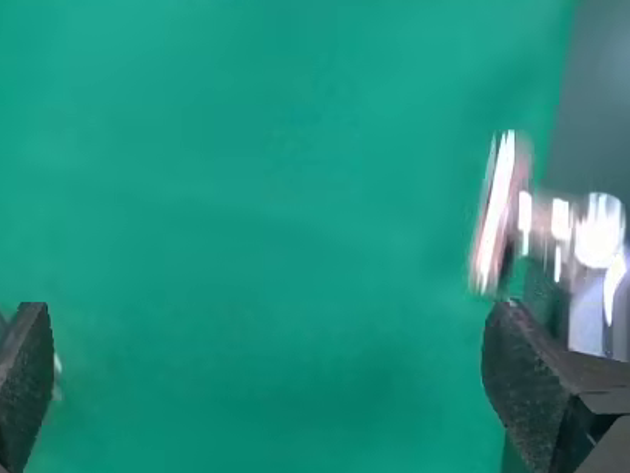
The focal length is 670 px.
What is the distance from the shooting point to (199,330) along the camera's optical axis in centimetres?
32.5

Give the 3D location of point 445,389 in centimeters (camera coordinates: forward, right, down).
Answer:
(32.8, 6.2, 7.4)

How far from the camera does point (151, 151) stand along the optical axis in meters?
0.351

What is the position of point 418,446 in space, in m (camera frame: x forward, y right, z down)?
(0.319, 0.048, 0.099)

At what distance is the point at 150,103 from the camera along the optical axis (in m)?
0.360

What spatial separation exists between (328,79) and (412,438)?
19.2cm

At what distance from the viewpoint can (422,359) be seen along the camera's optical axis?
1.086 ft

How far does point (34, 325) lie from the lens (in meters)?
0.136

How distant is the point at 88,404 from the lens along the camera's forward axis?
12.20 inches

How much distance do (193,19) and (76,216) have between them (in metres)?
0.130

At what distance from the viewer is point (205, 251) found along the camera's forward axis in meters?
0.338

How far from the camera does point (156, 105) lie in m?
0.360

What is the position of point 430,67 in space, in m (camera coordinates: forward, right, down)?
(0.379, 0.060, -0.091)

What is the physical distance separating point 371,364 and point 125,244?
13.7cm

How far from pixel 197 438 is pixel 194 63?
0.200 meters

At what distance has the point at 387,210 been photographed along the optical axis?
13.87 inches

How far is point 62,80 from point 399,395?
244 mm

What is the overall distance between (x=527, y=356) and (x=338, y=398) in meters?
0.191
